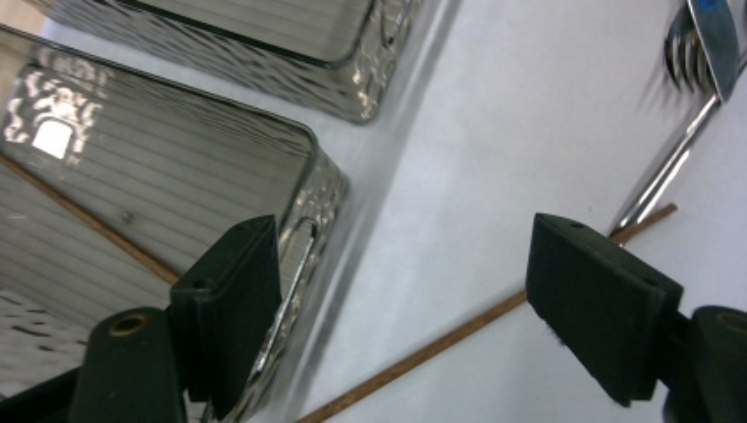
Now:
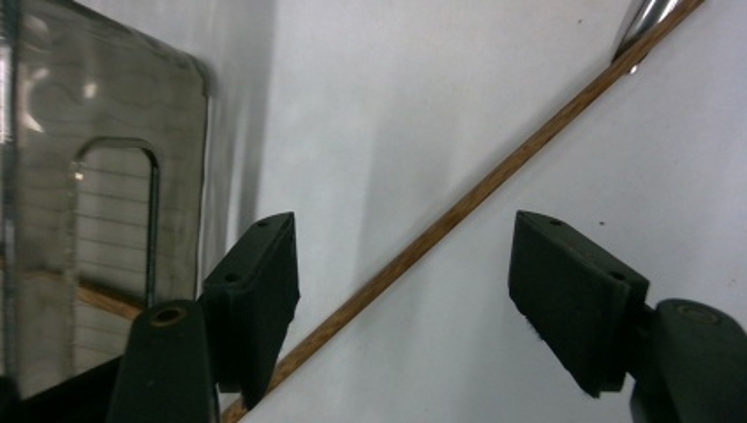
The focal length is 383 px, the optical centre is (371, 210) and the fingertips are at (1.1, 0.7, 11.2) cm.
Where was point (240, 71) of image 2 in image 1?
[367, 187]
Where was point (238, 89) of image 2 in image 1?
[363, 197]
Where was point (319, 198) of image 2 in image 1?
[399, 281]
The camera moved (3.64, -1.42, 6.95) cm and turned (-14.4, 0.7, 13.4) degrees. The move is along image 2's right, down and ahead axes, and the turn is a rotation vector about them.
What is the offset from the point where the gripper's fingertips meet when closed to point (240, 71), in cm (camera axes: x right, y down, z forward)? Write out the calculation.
Same point in image 1: (367, 187)
Lens distortion: small
Corrected for the turn = (367, 187) rotated by (14.4, -0.7, -13.4) degrees = (345, 90)
Parallax in x = 345 - 240 = 105 px
Pixels from centre = 345 - 371 = -26 px
Depth = (focal length × move right - pixels from centre × move ahead) / parallax = (383 × 3.64 - (-26) × 6.95) / 105 = (1394.12 - (-180.7)) / 105 = 1574.82 / 105 = 15.0 cm
Right of the camera = (x - centre x) × depth / focal length = (240 - 371) × 15.0 / 383 = -5.1 cm
Down from the camera = (y - centre y) × depth / focal length = (71 - 210) × 15.0 / 383 = -5.4 cm
From the fingertips = (right, down, depth) - fingertips = (-5.1, -5.4, 15.0) - (1.1, 0.7, 11.2) = (-6.2, -6.1, 3.8) cm
Between the fingers? no
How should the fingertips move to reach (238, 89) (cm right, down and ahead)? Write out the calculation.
Same point in image 1: (363, 197)
Lens distortion: small
Corrected for the turn = (363, 197) rotated by (14.4, -0.7, -13.4) degrees = (343, 101)
Parallax in x = 343 - 238 = 105 px
Pixels from centre = 343 - 371 = -28 px
Depth = (focal length × move right - pixels from centre × move ahead) / parallax = (383 × 3.64 - (-28) × 6.95) / 105 = (1394.12 - (-194.6)) / 105 = 1588.72 / 105 = 15.1 cm
Right of the camera = (x - centre x) × depth / focal length = (238 - 371) × 15.1 / 383 = -5.2 cm
Down from the camera = (y - centre y) × depth / focal length = (89 - 210) × 15.1 / 383 = -4.8 cm
From the fingertips = (right, down, depth) - fingertips = (-5.2, -4.8, 15.1) - (1.1, 0.7, 11.2) = (-6.3, -5.5, 3.9) cm
Between the fingers? no
